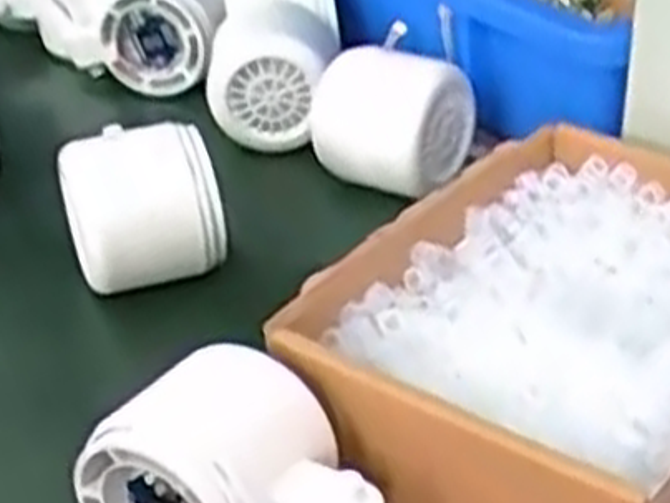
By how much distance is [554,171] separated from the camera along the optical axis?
1.529 ft

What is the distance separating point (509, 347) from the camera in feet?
1.248

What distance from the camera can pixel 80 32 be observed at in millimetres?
692

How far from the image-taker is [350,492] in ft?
1.072

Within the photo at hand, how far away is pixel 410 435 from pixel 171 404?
0.222 feet

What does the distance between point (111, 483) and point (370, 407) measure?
2.95 inches

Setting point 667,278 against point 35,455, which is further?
point 667,278

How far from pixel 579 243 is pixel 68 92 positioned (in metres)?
0.346

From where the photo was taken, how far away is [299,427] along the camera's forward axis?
353 millimetres

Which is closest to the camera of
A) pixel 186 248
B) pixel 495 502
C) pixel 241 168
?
pixel 495 502

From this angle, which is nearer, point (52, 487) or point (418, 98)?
point (52, 487)

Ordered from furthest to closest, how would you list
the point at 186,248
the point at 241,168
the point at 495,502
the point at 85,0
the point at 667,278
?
1. the point at 85,0
2. the point at 241,168
3. the point at 186,248
4. the point at 667,278
5. the point at 495,502

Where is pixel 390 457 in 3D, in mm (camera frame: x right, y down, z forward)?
(16, 60, 362)

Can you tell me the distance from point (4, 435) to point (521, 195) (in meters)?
0.196

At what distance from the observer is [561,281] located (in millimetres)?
422

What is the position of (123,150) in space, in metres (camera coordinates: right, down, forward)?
(-0.081, -0.039, 0.492)

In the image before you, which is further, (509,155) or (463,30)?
(463,30)

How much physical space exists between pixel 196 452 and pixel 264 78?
10.26 inches

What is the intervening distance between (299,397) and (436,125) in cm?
19.8

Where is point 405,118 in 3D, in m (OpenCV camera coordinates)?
(0.029, -0.054, 0.513)

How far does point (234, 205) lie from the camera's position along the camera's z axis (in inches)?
22.21

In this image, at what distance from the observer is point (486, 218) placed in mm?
442

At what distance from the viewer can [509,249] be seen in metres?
0.435
